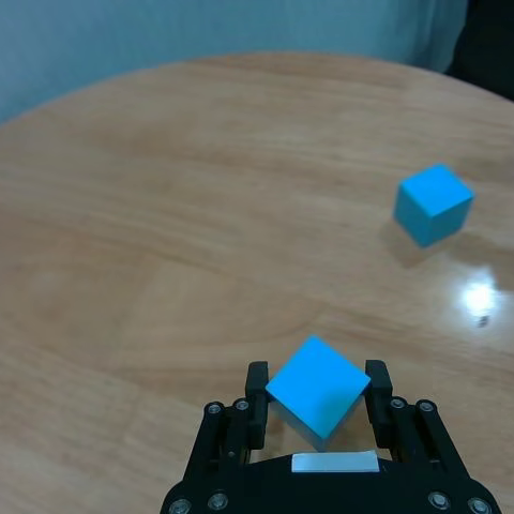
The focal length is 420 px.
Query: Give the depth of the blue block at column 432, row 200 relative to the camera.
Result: Somewhere near 0.229 m.
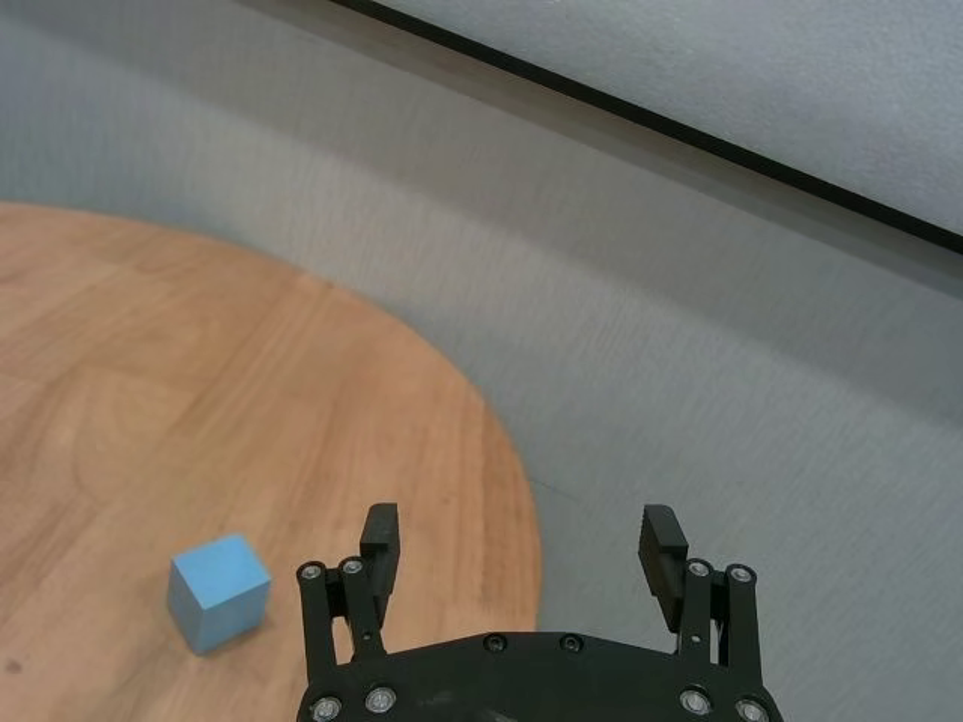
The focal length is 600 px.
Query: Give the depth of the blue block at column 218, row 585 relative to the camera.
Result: Somewhere near 0.241 m.
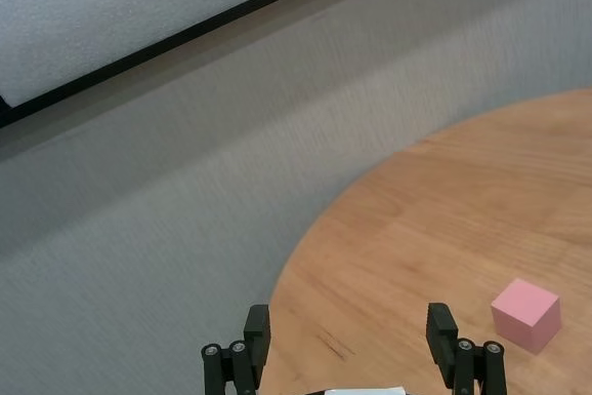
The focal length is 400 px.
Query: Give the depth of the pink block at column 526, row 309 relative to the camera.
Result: Somewhere near 0.255 m.
